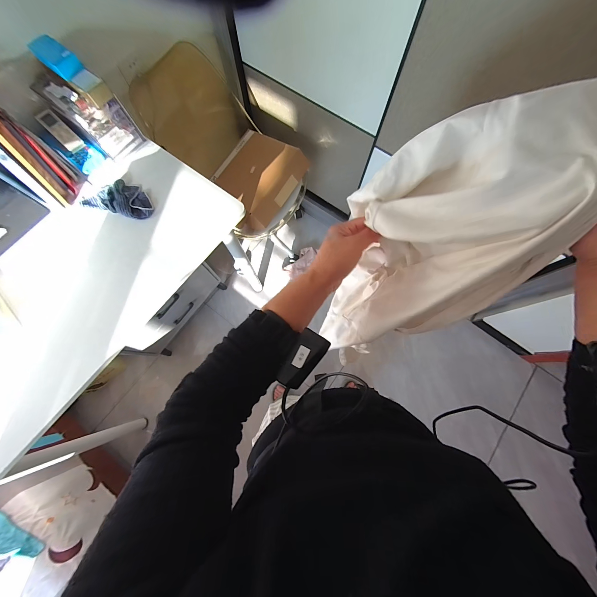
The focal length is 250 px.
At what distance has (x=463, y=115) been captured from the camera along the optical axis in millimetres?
250

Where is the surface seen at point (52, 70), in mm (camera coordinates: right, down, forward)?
(-605, -561, 618)

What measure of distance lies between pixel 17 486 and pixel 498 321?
6.765 ft

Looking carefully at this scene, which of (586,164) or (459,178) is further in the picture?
(459,178)

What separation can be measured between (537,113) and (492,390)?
1.593 metres

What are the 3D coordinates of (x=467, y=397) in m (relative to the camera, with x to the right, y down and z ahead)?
(0.905, 0.529, 1.344)

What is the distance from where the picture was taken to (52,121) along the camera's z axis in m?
0.680

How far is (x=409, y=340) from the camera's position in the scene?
134.4 cm

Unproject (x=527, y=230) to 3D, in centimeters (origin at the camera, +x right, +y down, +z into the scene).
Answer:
(18.3, -5.4, 20.1)

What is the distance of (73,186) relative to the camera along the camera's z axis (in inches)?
28.57

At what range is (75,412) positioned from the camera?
123.8 centimetres

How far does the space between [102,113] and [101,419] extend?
1.380m

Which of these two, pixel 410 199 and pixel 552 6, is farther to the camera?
pixel 552 6

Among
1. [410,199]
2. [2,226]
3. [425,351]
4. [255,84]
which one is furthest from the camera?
[425,351]

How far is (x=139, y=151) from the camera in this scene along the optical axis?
77.2 cm

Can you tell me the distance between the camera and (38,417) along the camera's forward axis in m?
0.574

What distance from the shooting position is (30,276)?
68.1 cm

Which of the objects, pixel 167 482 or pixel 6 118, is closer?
pixel 167 482

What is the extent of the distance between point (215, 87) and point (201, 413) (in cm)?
121.1

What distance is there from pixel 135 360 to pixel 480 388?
1862 mm

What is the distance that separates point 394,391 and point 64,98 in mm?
1671

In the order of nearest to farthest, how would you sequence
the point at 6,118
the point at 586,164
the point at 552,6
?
the point at 586,164
the point at 552,6
the point at 6,118

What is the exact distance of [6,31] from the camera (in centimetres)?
87.7
